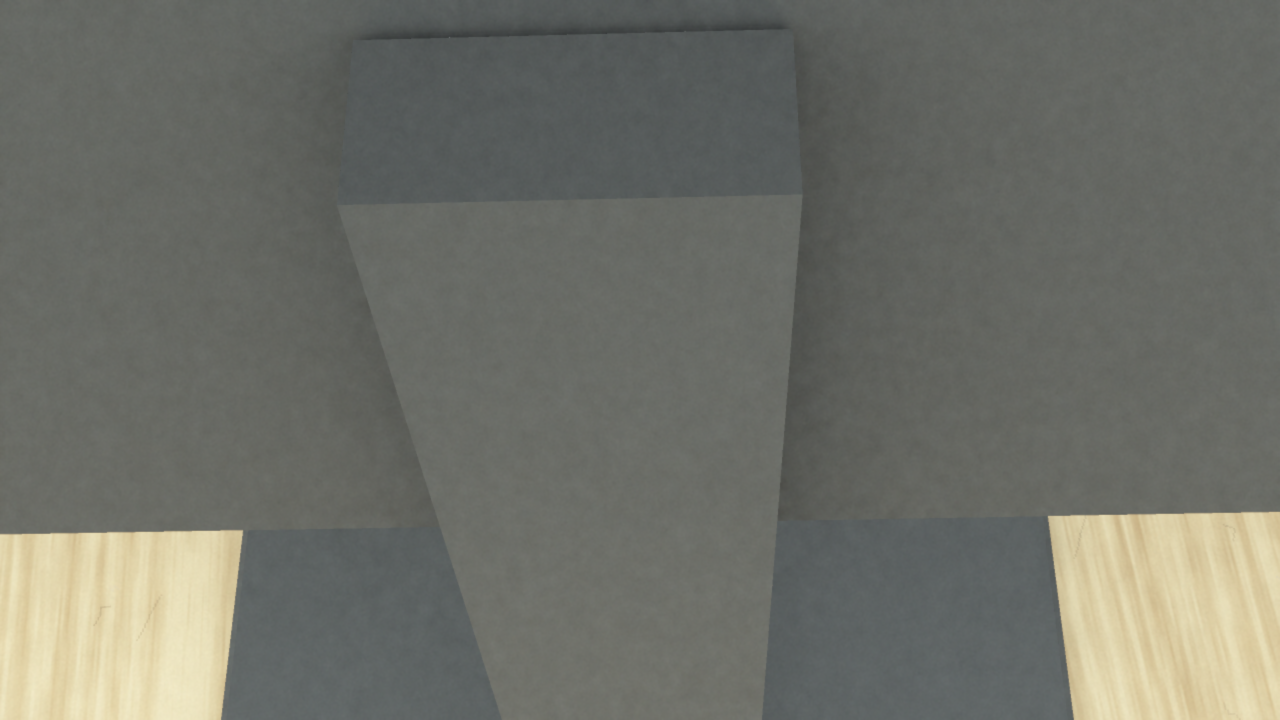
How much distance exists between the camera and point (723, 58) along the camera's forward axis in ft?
0.721

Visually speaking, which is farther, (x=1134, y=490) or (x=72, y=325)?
(x=1134, y=490)

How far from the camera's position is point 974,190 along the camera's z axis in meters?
0.255

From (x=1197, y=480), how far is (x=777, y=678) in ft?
0.505

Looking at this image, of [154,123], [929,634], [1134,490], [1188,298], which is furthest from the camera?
[929,634]

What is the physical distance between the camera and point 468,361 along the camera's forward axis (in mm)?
244

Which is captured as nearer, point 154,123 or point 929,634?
point 154,123

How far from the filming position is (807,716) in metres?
0.456

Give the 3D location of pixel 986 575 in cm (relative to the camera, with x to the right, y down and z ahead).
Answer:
(9.2, 5.7, 47.4)

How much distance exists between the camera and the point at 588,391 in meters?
0.251

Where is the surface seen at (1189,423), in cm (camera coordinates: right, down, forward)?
(9.8, 1.1, 31.8)

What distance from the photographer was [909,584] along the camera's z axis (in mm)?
473

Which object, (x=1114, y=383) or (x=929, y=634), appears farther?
(x=929, y=634)

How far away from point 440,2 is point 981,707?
0.293 meters

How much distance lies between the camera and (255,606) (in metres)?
0.476

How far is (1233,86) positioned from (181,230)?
0.149 m

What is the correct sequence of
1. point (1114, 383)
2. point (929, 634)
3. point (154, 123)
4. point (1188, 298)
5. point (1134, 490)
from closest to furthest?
point (154, 123)
point (1188, 298)
point (1114, 383)
point (1134, 490)
point (929, 634)

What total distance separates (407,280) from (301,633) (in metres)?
0.267

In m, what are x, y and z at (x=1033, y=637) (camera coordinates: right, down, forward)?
(0.103, 0.072, 0.465)

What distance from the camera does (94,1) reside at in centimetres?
21.9

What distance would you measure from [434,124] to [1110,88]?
0.089 metres

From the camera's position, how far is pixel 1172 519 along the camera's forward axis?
1.609 ft

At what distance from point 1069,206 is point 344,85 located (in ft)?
0.344
